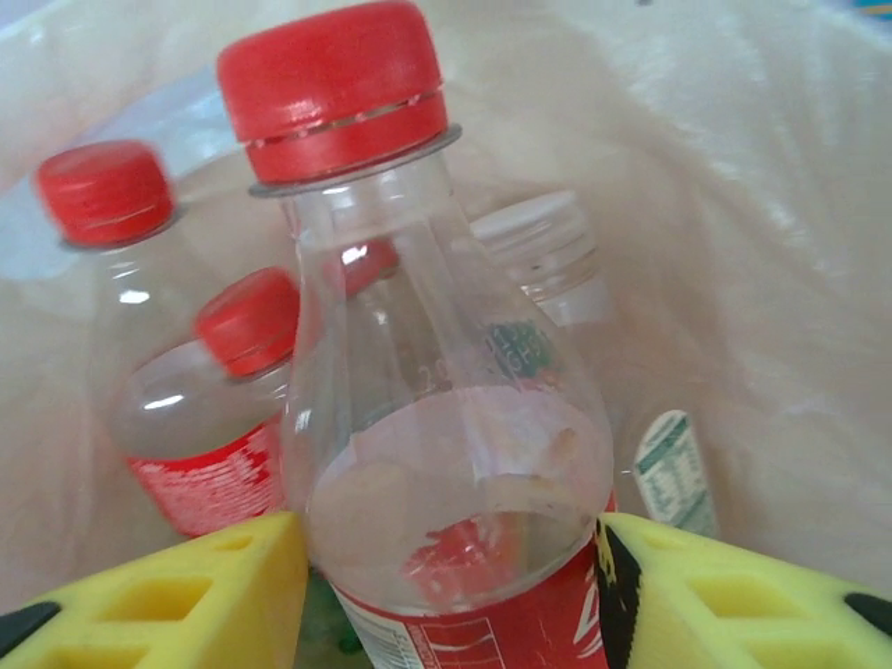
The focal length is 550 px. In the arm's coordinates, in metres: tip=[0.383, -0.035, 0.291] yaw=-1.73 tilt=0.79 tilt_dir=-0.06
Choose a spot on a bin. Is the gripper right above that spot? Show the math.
Bin: pixel (753, 209)
Going straight down, the gripper lands at: (448, 542)
Gap right in the image: about 0.066 m
Gap up in the image: about 0.066 m
Image right, in the arm's axes = (cos(yaw), sin(yaw)) = (cos(-1.73), sin(-1.73)) = (-0.159, -0.987)
Image up, in the arm's axes = (-sin(yaw), cos(yaw)) = (0.987, -0.159)
Move = gap right * image right + gap up * image up = 0.066 * (-0.159, -0.987) + 0.066 * (0.987, -0.159) = (0.055, -0.076) m
New position = tip + move = (0.383, -0.035) + (0.055, -0.076) = (0.438, -0.111) m
Length of the move = sqrt(0.055^2 + (-0.076)^2) = 0.094 m
Lined up (within 0.02 m)? 0.094 >= 0.02, so no
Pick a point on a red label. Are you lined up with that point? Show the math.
Red label: pixel (537, 623)
Going straight down, the gripper lands at: (448, 542)
Gap right in the image: about 0.014 m
Gap up in the image: about -0.012 m
Image right, in the arm's axes = (cos(yaw), sin(yaw)) = (cos(-1.73), sin(-1.73)) = (-0.159, -0.987)
Image up, in the arm's axes = (-sin(yaw), cos(yaw)) = (0.987, -0.159)
Move = gap right * image right + gap up * image up = 0.014 * (-0.159, -0.987) + (-0.012) * (0.987, -0.159) = (-0.014, -0.012) m
New position = tip + move = (0.383, -0.035) + (-0.014, -0.012) = (0.369, -0.047) m
Length of the move = sqrt((-0.014)^2 + (-0.012)^2) = 0.018 m
Lined up (within 0.02 m)? 0.018 < 0.02, so yes
